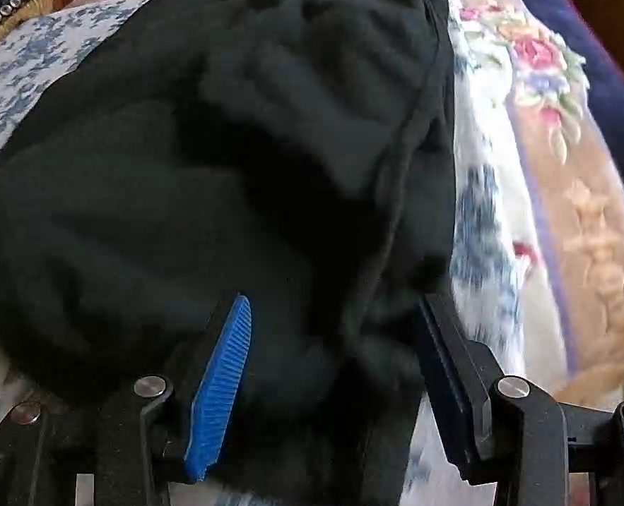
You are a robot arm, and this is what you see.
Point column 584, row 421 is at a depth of 2.7 in.
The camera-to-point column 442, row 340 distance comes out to 3.6 in.
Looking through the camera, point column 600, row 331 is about 12.8 in away.
